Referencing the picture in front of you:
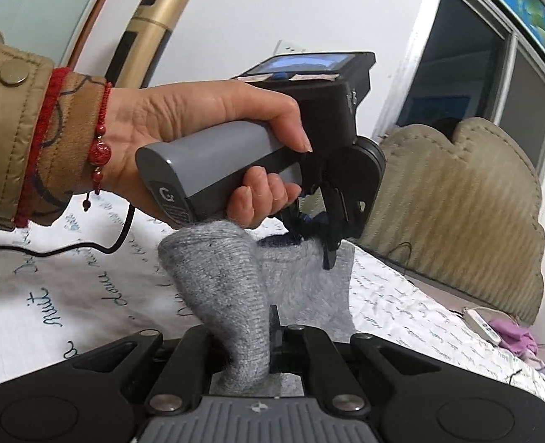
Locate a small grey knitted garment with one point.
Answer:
(220, 277)

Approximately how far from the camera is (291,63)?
224mm

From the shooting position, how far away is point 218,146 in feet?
0.465

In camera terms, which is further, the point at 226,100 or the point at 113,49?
the point at 113,49

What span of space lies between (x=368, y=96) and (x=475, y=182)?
594 mm

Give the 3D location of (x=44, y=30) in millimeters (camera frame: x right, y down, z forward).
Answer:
(-649, -573, 595)

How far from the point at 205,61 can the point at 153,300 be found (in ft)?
2.969

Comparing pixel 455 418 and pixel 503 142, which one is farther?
pixel 503 142

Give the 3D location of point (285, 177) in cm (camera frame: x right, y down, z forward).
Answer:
(0.9, -2.8, 19.8)

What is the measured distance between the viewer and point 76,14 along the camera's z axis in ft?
2.287

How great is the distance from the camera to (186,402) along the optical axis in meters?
0.054

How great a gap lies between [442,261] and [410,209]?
0.317 metres

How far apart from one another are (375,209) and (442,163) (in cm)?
34.6

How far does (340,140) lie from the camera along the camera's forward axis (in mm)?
195

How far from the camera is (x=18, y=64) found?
94 millimetres

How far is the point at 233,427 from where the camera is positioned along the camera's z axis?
48 millimetres

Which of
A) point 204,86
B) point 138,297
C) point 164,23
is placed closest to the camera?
point 204,86

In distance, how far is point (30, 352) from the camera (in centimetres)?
14.3
